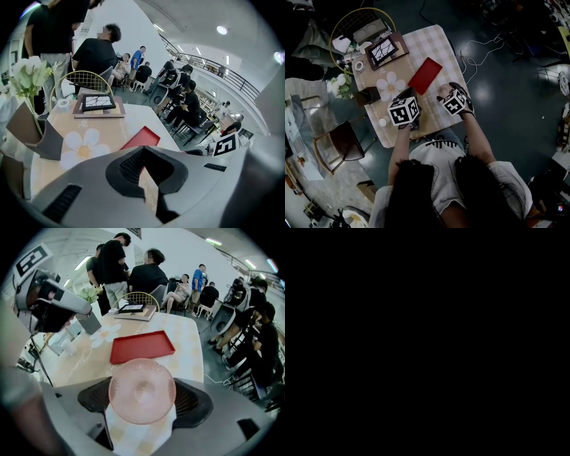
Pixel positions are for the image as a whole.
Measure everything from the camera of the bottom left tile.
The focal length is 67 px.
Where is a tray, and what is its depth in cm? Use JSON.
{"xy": [141, 346], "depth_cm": 22.2}
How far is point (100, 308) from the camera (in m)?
1.105
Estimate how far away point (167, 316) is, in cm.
35.1
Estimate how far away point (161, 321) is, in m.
0.325
